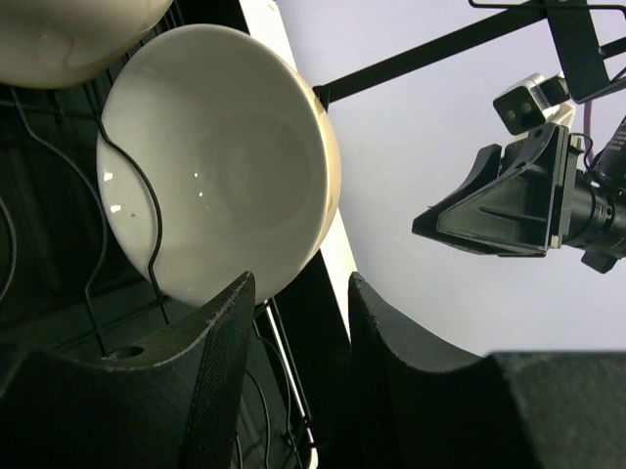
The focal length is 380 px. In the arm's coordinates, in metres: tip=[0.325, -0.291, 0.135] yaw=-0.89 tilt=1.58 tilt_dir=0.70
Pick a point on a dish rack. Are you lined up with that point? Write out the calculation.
Dish rack: pixel (76, 302)
Going straight down, the gripper lands at: (116, 352)
Gap right in the picture: about -0.028 m
Gap up in the picture: about 0.012 m
Picture right, in the arm's axes = (cos(yaw), sin(yaw)) = (cos(-0.89), sin(-0.89)) = (0.629, -0.777)
Picture up, in the arm's axes = (-sin(yaw), cos(yaw)) = (0.777, 0.629)
Move = gap right * picture right + gap up * picture up = -0.028 * (0.629, -0.777) + 0.012 * (0.777, 0.629) = (-0.008, 0.029) m
Target = tip + move = (0.325, -0.291) + (-0.008, 0.029) = (0.317, -0.262) m
Length of the move = sqrt((-0.008)^2 + 0.029^2) = 0.030 m
Lined up (within 0.02 m)? 0.030 >= 0.02, so no
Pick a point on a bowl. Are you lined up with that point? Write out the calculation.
Bowl: pixel (229, 136)
Going straight down, the gripper lands at: (116, 352)
Gap right in the picture: about -0.035 m, ignoring height (the point only appears right of the landing spot because of the viewpoint)
Gap up in the picture: about 0.080 m
Picture right, in the arm's axes = (cos(yaw), sin(yaw)) = (cos(-0.89), sin(-0.89)) = (0.629, -0.777)
Picture up, in the arm's axes = (-sin(yaw), cos(yaw)) = (0.777, 0.629)
Move = gap right * picture right + gap up * picture up = -0.035 * (0.629, -0.777) + 0.080 * (0.777, 0.629) = (0.040, 0.078) m
Target = tip + move = (0.325, -0.291) + (0.040, 0.078) = (0.365, -0.213) m
Length of the move = sqrt(0.040^2 + 0.078^2) = 0.088 m
Lined up (within 0.02 m)? 0.088 >= 0.02, so no
